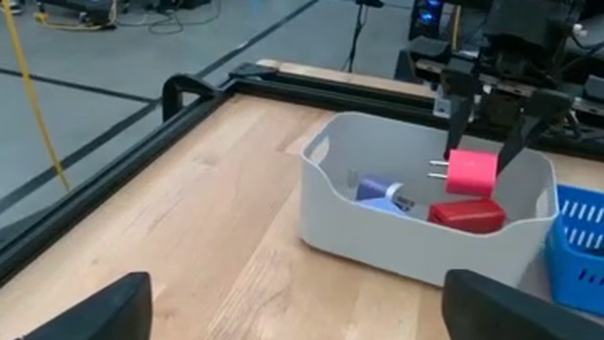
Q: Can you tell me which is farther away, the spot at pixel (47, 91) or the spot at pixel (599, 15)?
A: Probably the spot at pixel (47, 91).
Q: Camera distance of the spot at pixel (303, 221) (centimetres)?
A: Estimated at 44.6 centimetres.
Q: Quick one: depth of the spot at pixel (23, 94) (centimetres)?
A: The depth is 278.8 centimetres.
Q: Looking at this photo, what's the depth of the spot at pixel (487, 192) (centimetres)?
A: Maybe 45.3 centimetres.
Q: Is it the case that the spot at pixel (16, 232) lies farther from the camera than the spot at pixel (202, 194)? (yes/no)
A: no
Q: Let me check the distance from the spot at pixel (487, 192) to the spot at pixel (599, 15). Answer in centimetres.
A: About 69.4 centimetres.
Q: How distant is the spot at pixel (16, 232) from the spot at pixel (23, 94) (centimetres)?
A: Somewhere around 277.6 centimetres.
